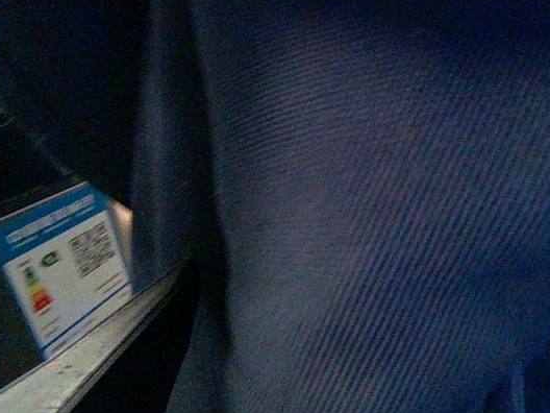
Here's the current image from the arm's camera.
Question: Is the claim 'the blue-white energy label at (59,266) is not on the left side of the photo' correct?
Answer: no

Question: Suppose a hand presses on the camera-view right side of the blue-white energy label at (59,266) and shoves it sideways; will the blue-white energy label at (59,266) go away from the gripper or toward the gripper?
Answer: away from the gripper

